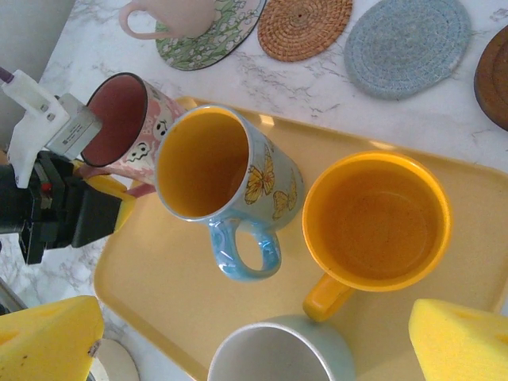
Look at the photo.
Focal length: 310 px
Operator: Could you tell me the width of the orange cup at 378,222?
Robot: 8.0 cm.
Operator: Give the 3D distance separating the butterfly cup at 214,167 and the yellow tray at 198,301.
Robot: 14.2 cm.
